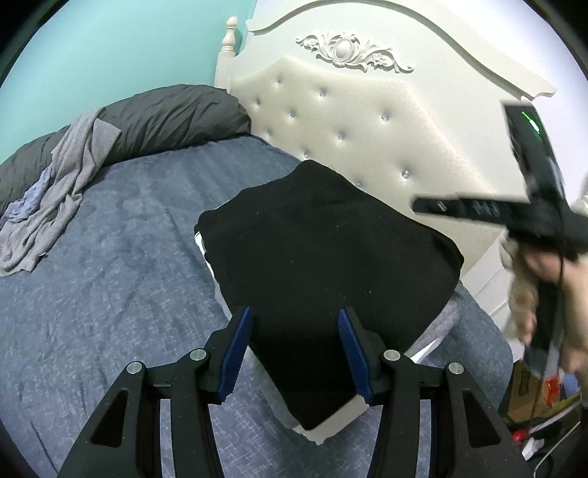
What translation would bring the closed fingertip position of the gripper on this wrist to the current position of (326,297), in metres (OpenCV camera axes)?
(0.019, -0.003, 0.008)

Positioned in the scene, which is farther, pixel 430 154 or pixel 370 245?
pixel 430 154

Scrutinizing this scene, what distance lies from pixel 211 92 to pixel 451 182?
0.812 metres

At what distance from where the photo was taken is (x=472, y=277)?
39.9cm

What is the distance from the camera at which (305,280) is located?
0.150m

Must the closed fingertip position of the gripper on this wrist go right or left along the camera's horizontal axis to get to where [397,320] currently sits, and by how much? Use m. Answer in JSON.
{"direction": "right", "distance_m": 0.065}

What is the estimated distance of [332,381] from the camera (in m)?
0.106

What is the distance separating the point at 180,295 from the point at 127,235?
207 mm

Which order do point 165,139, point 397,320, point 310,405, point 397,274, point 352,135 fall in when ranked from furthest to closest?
point 165,139, point 352,135, point 397,274, point 397,320, point 310,405

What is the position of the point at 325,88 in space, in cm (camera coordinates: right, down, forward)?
(7.7, -42.2, 48.7)

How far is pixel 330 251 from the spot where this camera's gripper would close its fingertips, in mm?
57

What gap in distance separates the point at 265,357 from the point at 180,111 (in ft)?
2.530

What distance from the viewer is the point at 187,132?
617mm

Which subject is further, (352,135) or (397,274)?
(352,135)

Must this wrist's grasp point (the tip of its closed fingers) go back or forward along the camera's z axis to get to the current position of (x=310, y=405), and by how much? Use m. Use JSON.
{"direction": "back", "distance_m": 0.029}

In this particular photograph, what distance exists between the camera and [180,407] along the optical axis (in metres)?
0.045

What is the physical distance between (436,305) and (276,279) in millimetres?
123

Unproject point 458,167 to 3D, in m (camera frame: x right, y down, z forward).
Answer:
(0.323, -0.158, 0.341)

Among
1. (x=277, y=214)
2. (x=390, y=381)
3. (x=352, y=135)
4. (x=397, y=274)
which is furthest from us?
(x=352, y=135)

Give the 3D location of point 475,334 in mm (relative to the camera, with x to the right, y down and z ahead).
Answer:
(352, 172, 312)

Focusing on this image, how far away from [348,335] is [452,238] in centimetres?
43.9

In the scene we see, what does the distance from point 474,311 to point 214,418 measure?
50.6 cm

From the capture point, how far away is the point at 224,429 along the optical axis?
0.192 metres

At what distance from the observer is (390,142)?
0.432m

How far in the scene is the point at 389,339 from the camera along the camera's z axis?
0.120 meters

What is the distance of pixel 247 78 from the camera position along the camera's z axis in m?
0.674

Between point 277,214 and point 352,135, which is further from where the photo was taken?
point 352,135
